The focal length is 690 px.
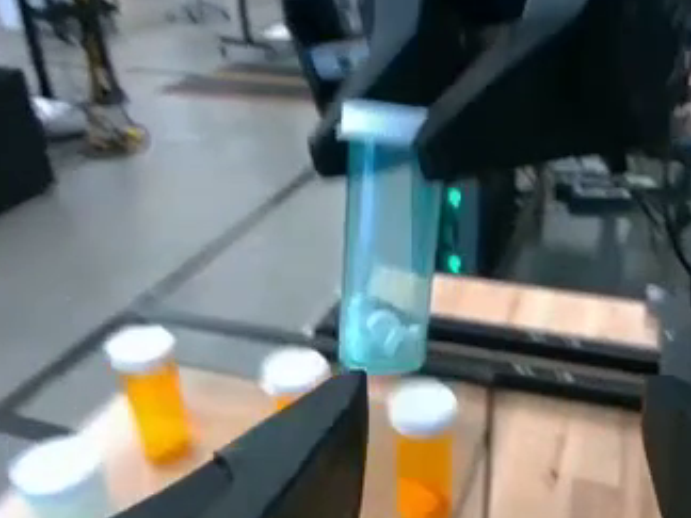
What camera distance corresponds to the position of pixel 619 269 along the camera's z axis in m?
2.193

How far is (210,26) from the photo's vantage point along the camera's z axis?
6.330m

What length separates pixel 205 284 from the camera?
2.606 meters

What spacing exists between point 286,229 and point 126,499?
106.11 inches

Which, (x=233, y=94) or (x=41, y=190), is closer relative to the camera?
(x=41, y=190)

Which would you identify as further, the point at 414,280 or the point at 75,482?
the point at 75,482

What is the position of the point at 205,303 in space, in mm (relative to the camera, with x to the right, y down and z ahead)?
(-469, 158, 2492)

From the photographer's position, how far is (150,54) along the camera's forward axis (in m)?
5.789

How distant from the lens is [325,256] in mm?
2750

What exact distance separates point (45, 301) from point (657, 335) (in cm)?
238.1

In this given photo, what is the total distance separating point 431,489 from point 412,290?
153 millimetres

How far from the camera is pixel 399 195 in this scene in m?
0.159

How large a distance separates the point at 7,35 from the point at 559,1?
15.866ft

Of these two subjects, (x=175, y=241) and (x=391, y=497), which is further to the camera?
(x=175, y=241)

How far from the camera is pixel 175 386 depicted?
333 mm

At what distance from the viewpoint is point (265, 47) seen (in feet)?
19.277

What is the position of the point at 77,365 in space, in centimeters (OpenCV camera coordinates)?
(-79.5, 32.6, 222.5)

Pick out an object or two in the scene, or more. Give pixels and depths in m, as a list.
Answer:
- pale green bottle (384, 250): 0.160 m
